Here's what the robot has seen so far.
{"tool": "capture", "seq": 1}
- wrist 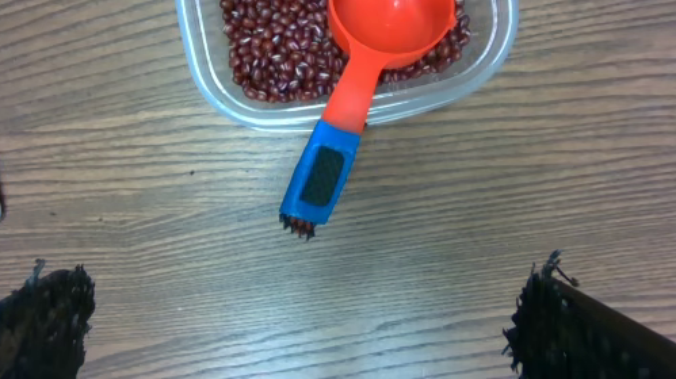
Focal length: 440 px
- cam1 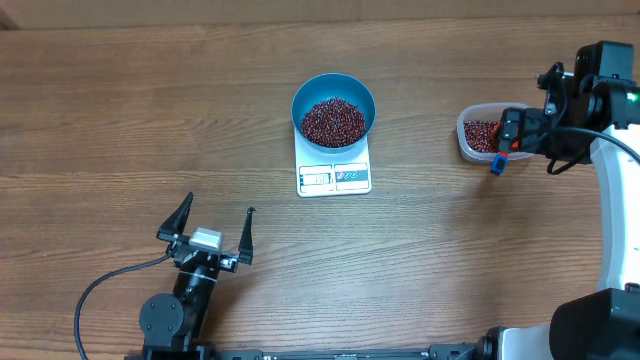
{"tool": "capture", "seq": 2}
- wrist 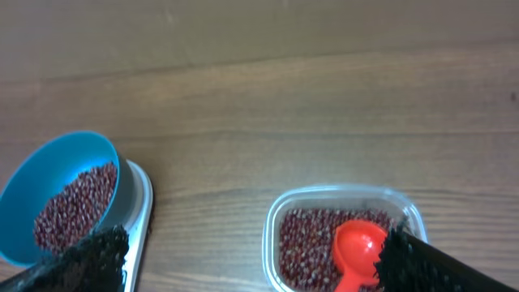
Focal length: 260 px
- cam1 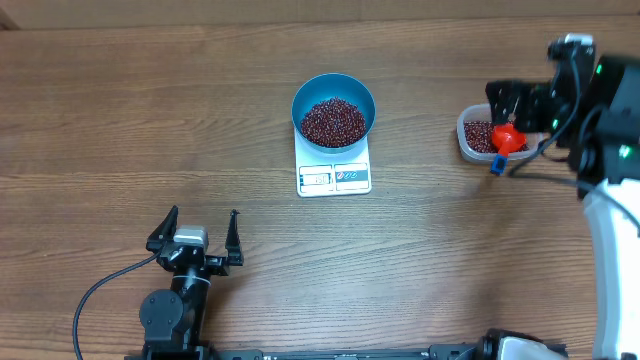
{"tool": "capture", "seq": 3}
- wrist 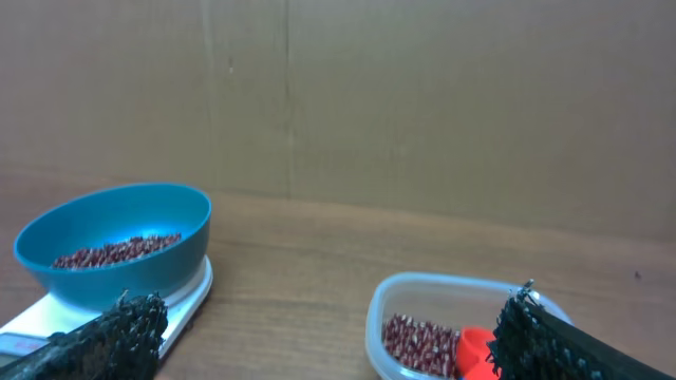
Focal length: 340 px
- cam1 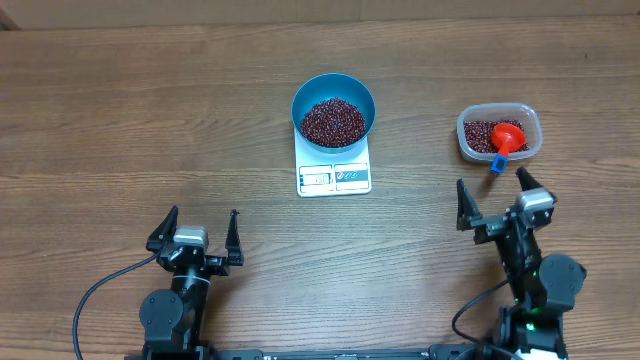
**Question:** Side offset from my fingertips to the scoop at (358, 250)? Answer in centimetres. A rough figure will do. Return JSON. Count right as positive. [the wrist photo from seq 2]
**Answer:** {"right_cm": 11}

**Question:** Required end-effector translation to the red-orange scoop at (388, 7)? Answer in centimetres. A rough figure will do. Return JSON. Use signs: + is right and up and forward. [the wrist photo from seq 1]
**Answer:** {"right_cm": 4, "up_cm": 3, "forward_cm": 18}

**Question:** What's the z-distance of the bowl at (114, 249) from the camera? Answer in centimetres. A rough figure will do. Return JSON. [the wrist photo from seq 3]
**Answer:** {"answer_cm": 38}

